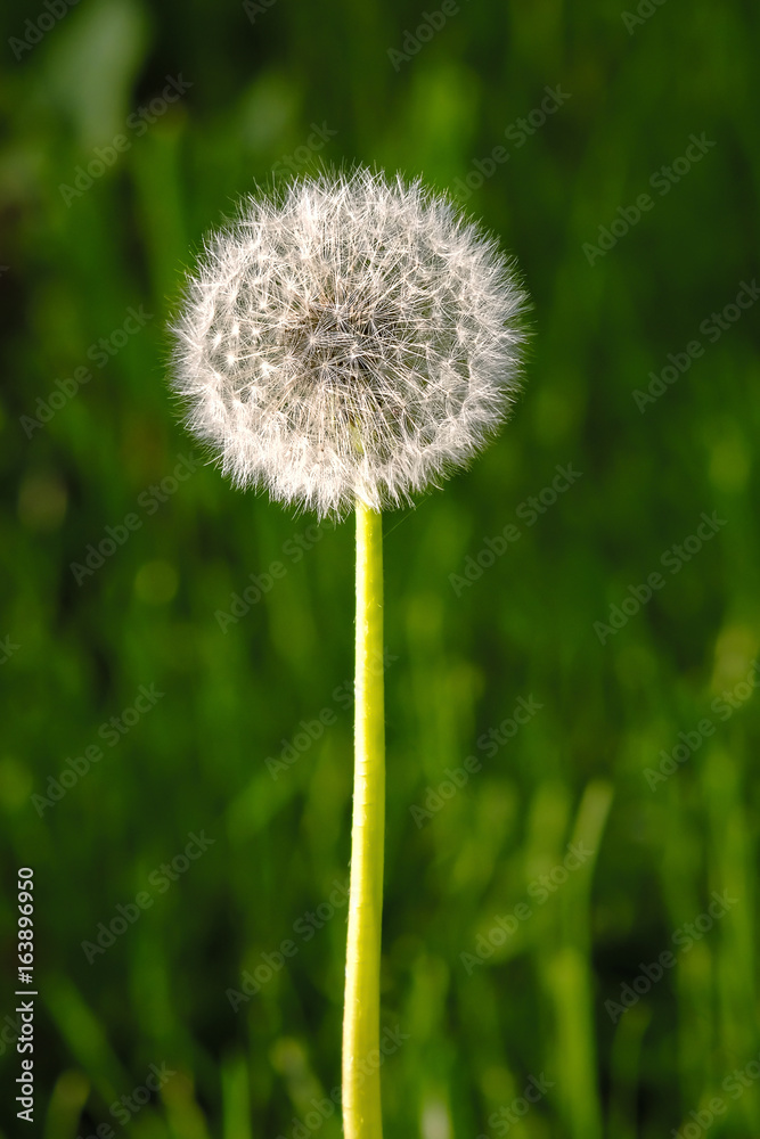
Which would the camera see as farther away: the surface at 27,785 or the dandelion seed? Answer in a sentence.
Of the surface at 27,785 and the dandelion seed, the one with the larger depth is the surface at 27,785.
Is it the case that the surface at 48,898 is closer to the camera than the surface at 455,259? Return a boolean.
False
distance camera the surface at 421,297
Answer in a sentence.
The surface at 421,297 appears at a camera distance of 220 mm.
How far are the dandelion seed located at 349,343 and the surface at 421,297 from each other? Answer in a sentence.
The real-world distance between the dandelion seed located at 349,343 and the surface at 421,297 is approximately 12 mm.
